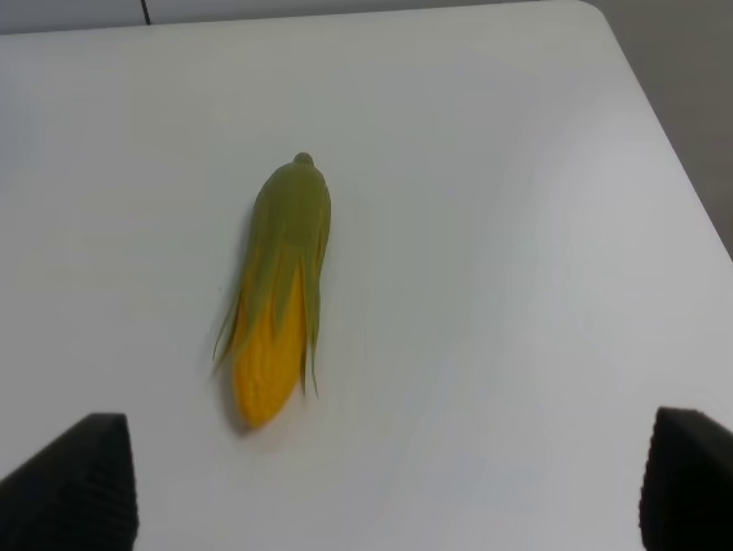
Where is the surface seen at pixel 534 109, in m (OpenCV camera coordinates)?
(0.127, -0.126, 0.590)

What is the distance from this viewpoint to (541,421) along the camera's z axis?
42.3 cm

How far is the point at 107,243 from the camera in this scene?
507mm

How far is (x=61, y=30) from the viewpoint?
66.0cm

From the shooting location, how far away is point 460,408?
0.429m

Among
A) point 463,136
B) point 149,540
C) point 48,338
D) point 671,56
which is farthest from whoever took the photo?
point 671,56

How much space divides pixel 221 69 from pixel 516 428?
1.235ft

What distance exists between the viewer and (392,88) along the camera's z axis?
0.609 m

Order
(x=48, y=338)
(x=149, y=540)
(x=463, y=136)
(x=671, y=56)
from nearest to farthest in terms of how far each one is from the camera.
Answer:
(x=149, y=540) < (x=48, y=338) < (x=463, y=136) < (x=671, y=56)

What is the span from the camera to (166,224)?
1.698 ft

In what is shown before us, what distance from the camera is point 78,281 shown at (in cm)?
48.9

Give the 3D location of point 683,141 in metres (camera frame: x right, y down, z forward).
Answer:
(0.353, -0.149, 0.872)

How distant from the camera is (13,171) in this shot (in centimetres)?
55.2

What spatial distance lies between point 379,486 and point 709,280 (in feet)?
0.794

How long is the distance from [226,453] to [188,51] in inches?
14.36

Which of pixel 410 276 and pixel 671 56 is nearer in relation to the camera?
pixel 410 276

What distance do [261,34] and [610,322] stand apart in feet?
1.250

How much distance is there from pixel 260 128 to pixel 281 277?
0.183 m

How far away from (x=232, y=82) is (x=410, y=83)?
140mm

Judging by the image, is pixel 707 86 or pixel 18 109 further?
pixel 707 86

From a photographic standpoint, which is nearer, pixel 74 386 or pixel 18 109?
pixel 74 386

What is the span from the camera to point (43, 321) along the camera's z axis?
0.469m

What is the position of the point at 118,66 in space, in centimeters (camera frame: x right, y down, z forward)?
(-19.8, -16.6, 62.7)
